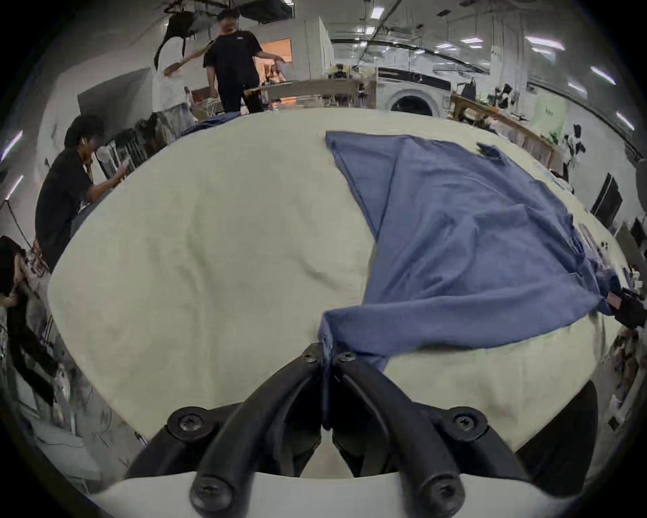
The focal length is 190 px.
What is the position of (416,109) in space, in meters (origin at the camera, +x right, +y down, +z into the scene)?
(0.724, -1.180, 1.086)

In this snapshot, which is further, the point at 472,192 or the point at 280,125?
the point at 280,125

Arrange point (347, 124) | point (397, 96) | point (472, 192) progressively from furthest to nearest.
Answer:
point (397, 96) > point (347, 124) > point (472, 192)

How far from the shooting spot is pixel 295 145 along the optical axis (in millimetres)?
335

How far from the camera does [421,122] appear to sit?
55.7 cm

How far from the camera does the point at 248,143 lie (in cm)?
37.2

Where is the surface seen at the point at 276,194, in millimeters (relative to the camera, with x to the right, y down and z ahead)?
(-61, -84, 233)

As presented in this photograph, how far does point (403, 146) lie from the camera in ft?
1.002

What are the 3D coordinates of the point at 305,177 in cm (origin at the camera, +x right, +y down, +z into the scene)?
(-2.7, -11.7, 25.6)

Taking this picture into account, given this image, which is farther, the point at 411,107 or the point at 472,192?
the point at 411,107

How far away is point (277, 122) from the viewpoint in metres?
0.510

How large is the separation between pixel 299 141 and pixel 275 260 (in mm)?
296

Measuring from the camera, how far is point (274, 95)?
1179 mm

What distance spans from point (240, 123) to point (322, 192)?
2.138 feet

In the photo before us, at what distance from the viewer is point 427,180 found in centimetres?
25.0

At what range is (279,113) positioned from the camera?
65.3cm

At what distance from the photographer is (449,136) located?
0.451m

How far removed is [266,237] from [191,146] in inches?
22.15

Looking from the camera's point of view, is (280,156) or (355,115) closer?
(280,156)

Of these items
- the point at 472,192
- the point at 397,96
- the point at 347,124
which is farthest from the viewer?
the point at 397,96

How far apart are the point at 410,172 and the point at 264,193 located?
0.722 feet

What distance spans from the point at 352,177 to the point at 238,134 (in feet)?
1.374

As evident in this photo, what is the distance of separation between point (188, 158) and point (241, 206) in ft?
1.135
